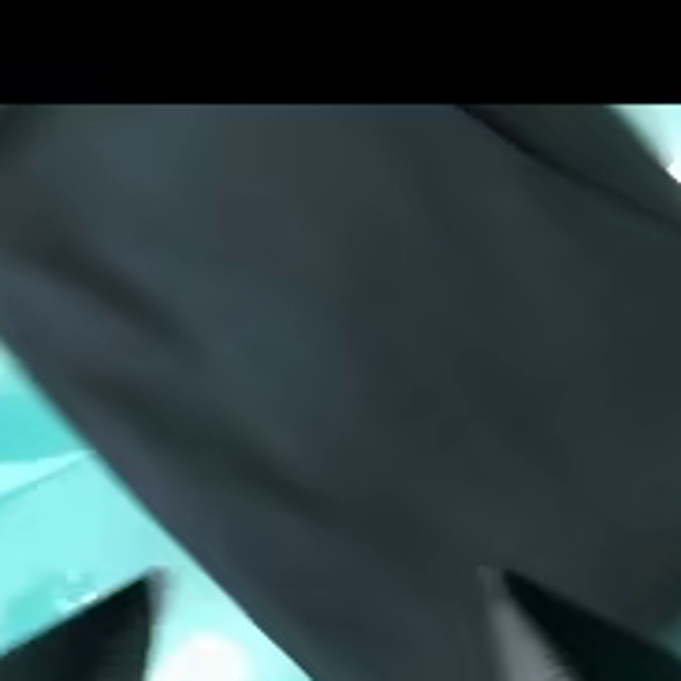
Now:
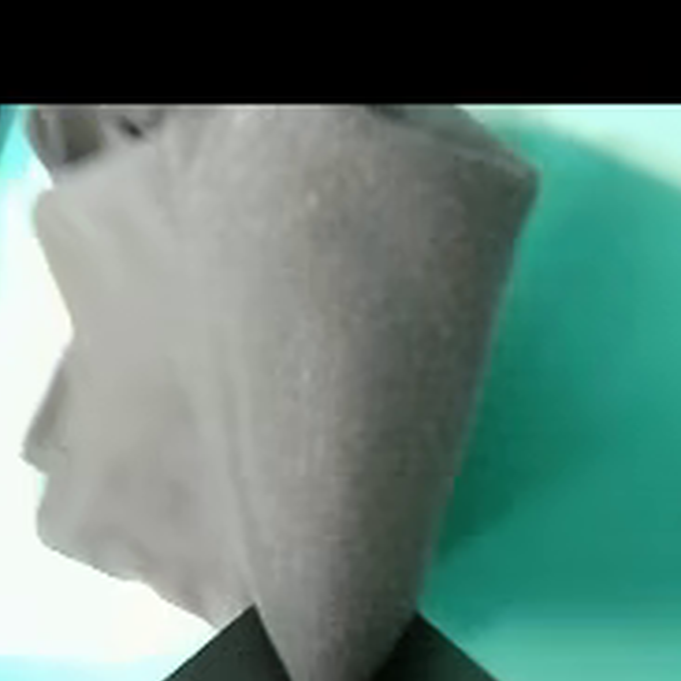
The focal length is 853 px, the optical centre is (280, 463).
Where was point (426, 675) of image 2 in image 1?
on the gripper
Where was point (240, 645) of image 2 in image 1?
on the gripper
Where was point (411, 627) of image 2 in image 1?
on the gripper
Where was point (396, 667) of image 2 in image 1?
on the gripper
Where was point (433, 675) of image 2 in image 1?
on the gripper
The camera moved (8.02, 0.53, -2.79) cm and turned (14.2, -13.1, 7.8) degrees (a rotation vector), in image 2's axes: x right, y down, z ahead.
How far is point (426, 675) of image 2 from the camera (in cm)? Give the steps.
In image 1: it moves with the camera, so can't triangulate
Depth by eye: about 11.7 cm
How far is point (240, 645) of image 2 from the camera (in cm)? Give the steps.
In image 1: it moves with the camera, so can't triangulate
Depth by eye: about 12.8 cm
